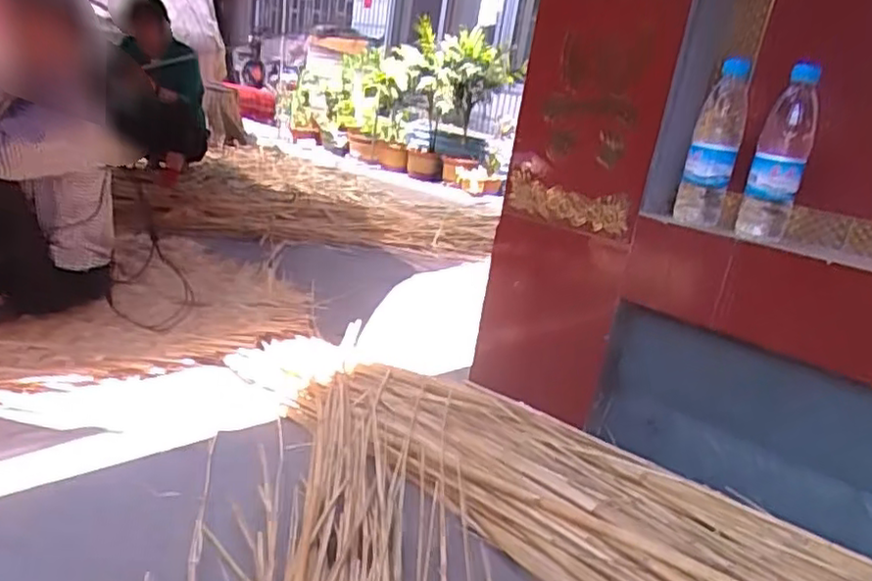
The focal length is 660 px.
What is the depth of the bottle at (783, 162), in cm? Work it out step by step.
Opposite edges: (812, 62), (754, 239)
True span ≈ 23.9 cm
Span in pixels = √((812 − 754)² + (239 − 62)²) = 186 px
Depth = focal length × true span / span in pixels = 660 × 23.9 / 186 = 84.8 cm
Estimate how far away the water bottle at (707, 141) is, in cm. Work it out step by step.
Opposite edges: (741, 57), (692, 226)
True span ≈ 24.1 cm
Span in pixels = √((741 − 692)² + (226 − 57)²) = 176 px
Depth = focal length × true span / span in pixels = 660 × 24.1 / 176 = 90.4 cm
